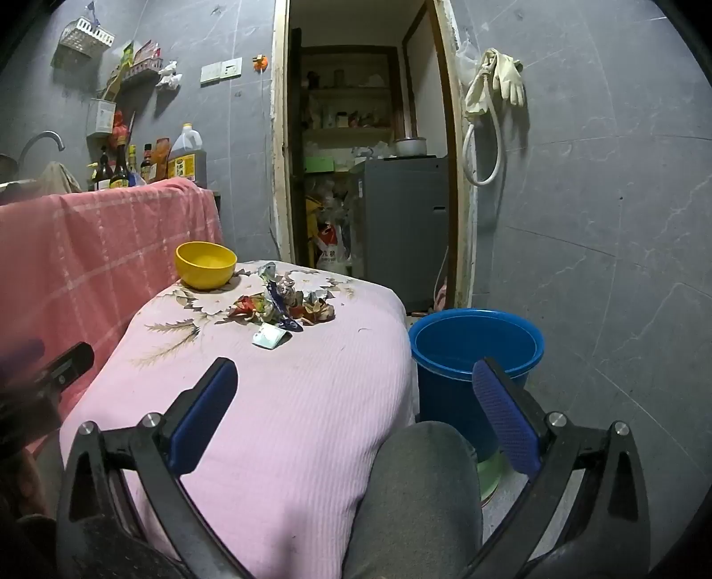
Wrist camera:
Tell me the distance from the viewpoint to the blue bucket @ (x=474, y=351).
A: 58.2 centimeters
B: 28.4 centimeters
A: 58.2 centimeters
Work out how much farther the point at (x=479, y=146) lies from the camera than the point at (x=557, y=401) does.
A: 92.4 centimeters
B: 26.3 centimeters
C: 49.3 centimeters
D: 14.1 centimeters
B: 26.3 centimeters
Range to the point at (x=387, y=232)?
A: 134.3 centimeters
B: 463.7 centimeters
C: 249.6 centimeters
A: 134.3 centimeters
Looking at this photo, what's the depth of the point at (x=365, y=377)?
A: 30.5 centimeters
B: 14.2 centimeters
C: 9.7 centimeters
D: 20.8 centimeters
A: 30.5 centimeters
